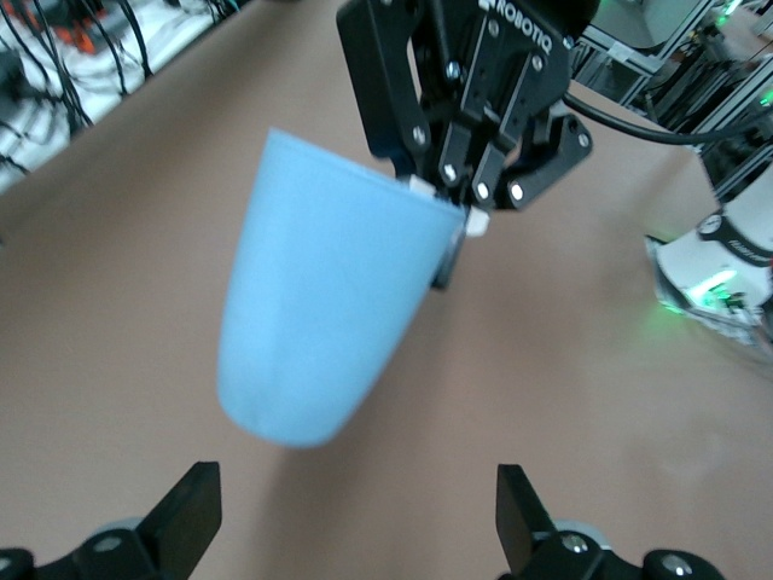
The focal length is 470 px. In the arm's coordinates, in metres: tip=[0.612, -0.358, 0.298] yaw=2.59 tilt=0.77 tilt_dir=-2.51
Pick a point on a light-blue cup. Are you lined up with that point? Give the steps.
Light-blue cup: at (342, 247)
Where the gripper would land if it went straight down: (260, 562)
Error right in the image ≈ -0.020 m (measured parallel to the ground, though from here the point appears right of the landing spot)
Error up in the image ≈ 0.071 m
Image right, in the arm's axes = (cos(yaw), sin(yaw)) = (cos(2.59), sin(2.59)) = (-0.852, 0.524)
Image up, in the arm's axes = (-sin(yaw), cos(yaw)) = (-0.524, -0.852)
Move = error right × image right + error up × image up = -0.020 × (-0.852, 0.524) + 0.071 × (-0.524, -0.852) = (-0.020, -0.071) m
Target = tip + move = (0.612, -0.358) + (-0.020, -0.071) = (0.592, -0.429) m
Distance to move = √((-0.020)² + (-0.071)²) = 0.074 m
Lined up (within 0.02 m)? 0.074 ≥ 0.02, so no
